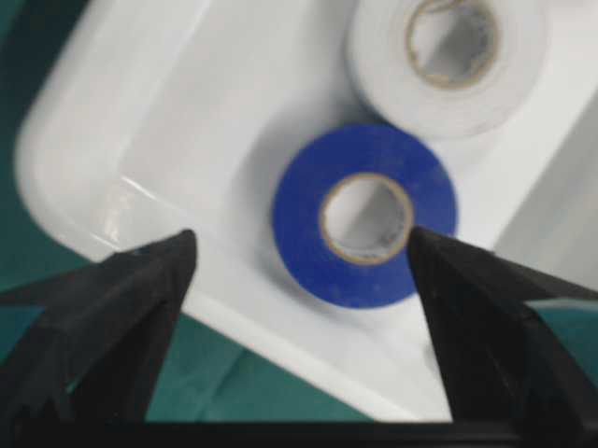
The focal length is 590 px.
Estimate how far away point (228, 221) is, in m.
0.258
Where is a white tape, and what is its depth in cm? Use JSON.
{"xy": [445, 69], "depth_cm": 24.4}
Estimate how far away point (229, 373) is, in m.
0.268
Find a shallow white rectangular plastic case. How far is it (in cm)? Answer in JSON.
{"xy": [171, 117], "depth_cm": 25.1}
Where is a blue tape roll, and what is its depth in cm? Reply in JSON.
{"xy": [353, 149], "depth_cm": 23.8}
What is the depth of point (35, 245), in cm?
25.4
